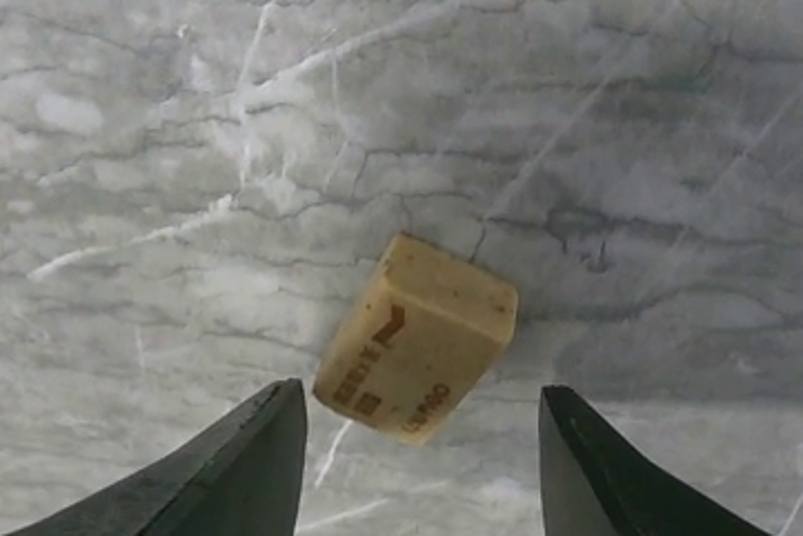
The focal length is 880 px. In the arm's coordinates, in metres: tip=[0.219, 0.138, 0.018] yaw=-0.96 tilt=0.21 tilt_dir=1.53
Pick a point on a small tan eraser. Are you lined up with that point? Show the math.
Small tan eraser: at (428, 328)
Spot straight below the gripper: (417, 403)
Error right in the image ≈ 0.003 m
Error up in the image ≈ 0.022 m
Image right, in the arm's axes = (cos(yaw), sin(yaw)) = (cos(-0.96), sin(-0.96)) = (0.574, -0.819)
Image up, in the arm's axes = (-sin(yaw), cos(yaw)) = (0.819, 0.574)
Move = error right · image right + error up · image up = 0.003 · (0.574, -0.819) + 0.022 · (0.819, 0.574) = (0.020, 0.010) m
New position = tip + move = (0.219, 0.138) + (0.020, 0.010) = (0.239, 0.148) m
Distance to move = √(0.020² + 0.010²) = 0.022 m
Lined up (within 0.02 m)? 0.022 ≥ 0.02, so no
